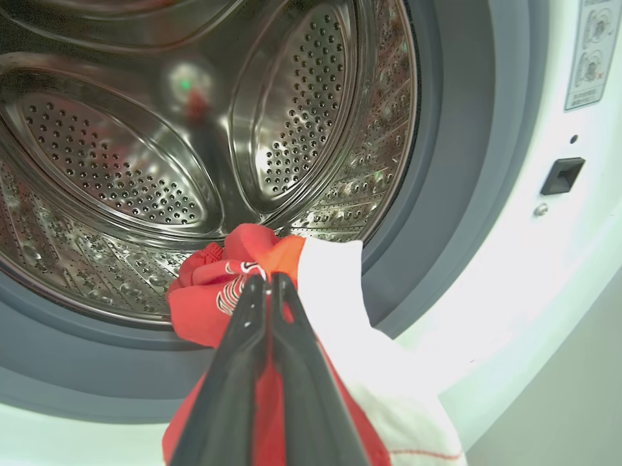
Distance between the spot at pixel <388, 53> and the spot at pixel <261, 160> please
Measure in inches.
Approximately 9 inches.
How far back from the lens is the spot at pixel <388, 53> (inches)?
About 16 inches from the camera.
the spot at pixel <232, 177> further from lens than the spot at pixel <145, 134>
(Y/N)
Y.
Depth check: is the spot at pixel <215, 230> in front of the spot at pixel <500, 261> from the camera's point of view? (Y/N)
N.
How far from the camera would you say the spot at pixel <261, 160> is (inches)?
Roughly 19 inches.
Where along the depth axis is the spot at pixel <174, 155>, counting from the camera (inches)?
17 inches.
